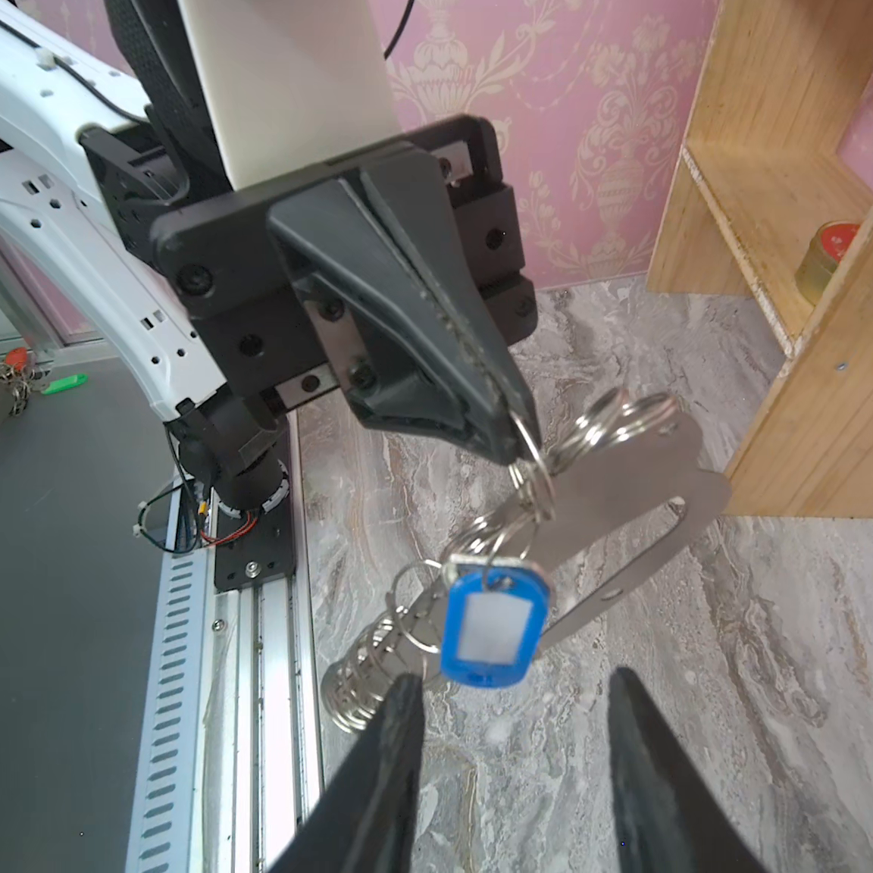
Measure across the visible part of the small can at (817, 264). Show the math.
True size ~ 7.1 cm
Opposite edges: (801, 293), (842, 221)
Size in the image = sqrt((842 - 801)**2 + (293 - 221)**2) = 83 px
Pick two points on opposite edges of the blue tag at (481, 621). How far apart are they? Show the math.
True size ~ 1.9 cm
Opposite edges: (445, 618), (543, 628)
Size in the image = sqrt((543 - 445)**2 + (628 - 618)**2) = 99 px
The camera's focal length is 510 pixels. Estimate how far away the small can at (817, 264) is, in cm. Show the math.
Depth = focal length * true size / size in the image = 510 * 7.1 / 83 = 43.6 cm
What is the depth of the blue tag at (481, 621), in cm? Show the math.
Depth = focal length * true size / size in the image = 510 * 1.9 / 99 = 9.8 cm
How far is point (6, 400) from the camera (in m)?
0.59
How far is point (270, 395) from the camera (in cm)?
16.4
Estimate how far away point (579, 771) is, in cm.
39.9
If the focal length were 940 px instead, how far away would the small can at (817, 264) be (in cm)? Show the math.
Depth = focal length * true size / size in the image = 940 * 7.1 / 83 = 80.4 cm
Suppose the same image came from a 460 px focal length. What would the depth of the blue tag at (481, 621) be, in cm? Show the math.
Depth = focal length * true size / size in the image = 460 * 1.9 / 99 = 8.8 cm
